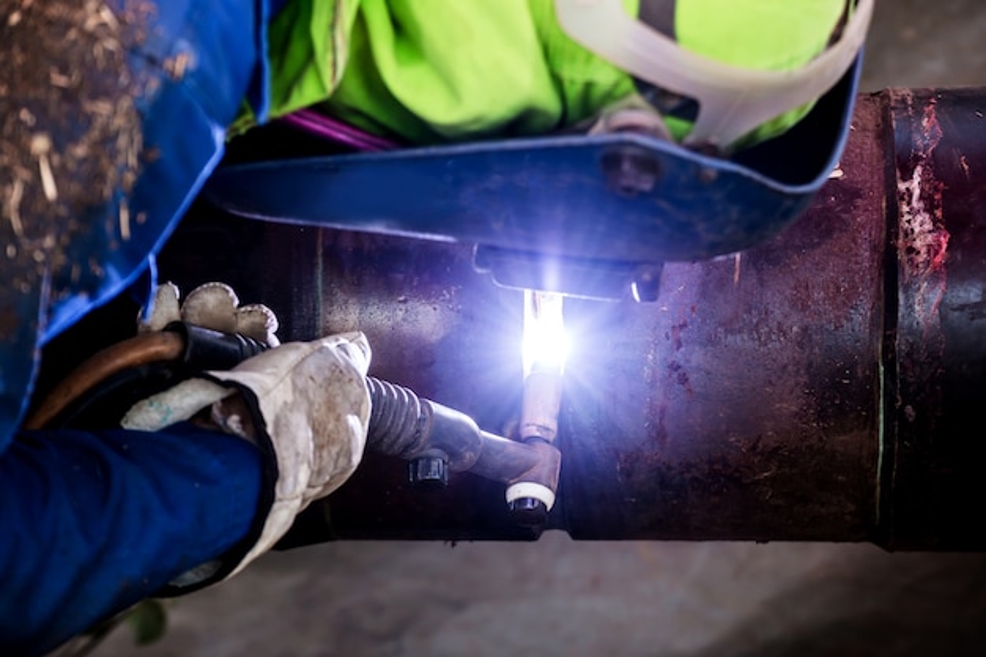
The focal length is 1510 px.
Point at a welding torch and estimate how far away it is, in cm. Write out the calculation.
Location: (385, 435)
Opposite edges: (87, 360), (559, 468)
Span in the image = √((559 - 87)² + (468 - 360)²) = 484 px
Physical span ≈ 25.4 cm
Depth = focal length · physical span / span in the image = 1510 · 25.4 / 484 = 79.2 cm
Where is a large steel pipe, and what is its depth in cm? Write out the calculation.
Location: (692, 367)
Opposite edges: (163, 267), (982, 342)
Span in the image = √((982 - 163)² + (342 - 267)²) = 822 px
Physical span ≈ 47.2 cm
Depth = focal length · physical span / span in the image = 1510 · 47.2 / 822 = 86.7 cm
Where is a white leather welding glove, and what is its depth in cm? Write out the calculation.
Location: (282, 421)
Opposite edges: (125, 427), (367, 405)
Span in the image = √((367 - 125)² + (427 - 405)²) = 243 px
Physical span ≈ 11.7 cm
Depth = focal length · physical span / span in the image = 1510 · 11.7 / 243 = 72.7 cm
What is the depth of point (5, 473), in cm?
64.7
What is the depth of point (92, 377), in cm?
73.0
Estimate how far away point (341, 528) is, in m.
0.920
